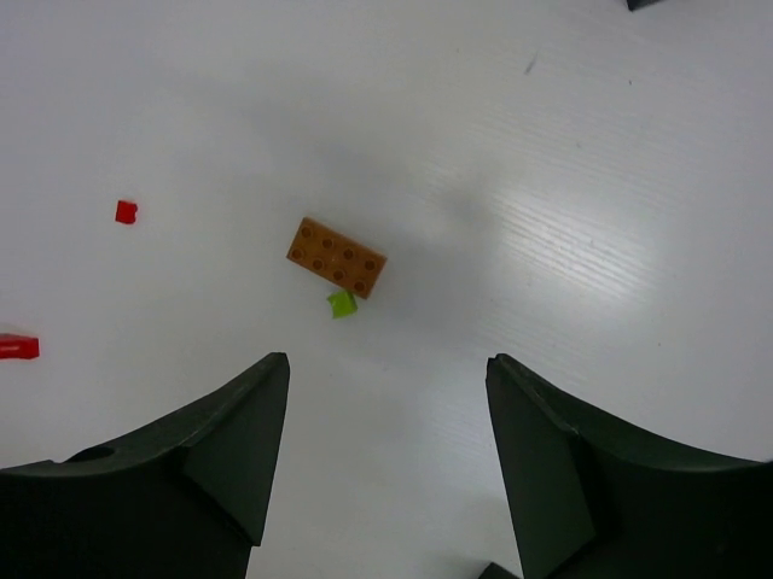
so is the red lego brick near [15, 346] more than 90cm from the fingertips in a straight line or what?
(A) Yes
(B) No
(B)
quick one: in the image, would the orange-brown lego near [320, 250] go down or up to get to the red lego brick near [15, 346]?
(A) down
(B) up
(A)
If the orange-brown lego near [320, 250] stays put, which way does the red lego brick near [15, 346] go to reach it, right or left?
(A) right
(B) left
(A)
